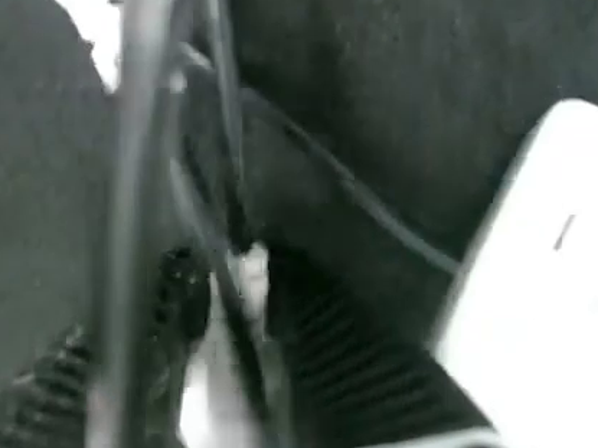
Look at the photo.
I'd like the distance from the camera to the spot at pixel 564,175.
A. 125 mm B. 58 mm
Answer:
A.
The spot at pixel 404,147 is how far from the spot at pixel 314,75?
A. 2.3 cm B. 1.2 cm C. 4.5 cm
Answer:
A.
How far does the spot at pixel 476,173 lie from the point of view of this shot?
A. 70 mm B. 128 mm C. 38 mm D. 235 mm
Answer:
B.
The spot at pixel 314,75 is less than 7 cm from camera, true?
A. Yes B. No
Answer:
B.
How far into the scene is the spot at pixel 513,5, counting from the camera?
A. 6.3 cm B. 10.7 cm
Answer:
B.
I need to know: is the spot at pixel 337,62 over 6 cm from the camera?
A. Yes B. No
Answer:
A.
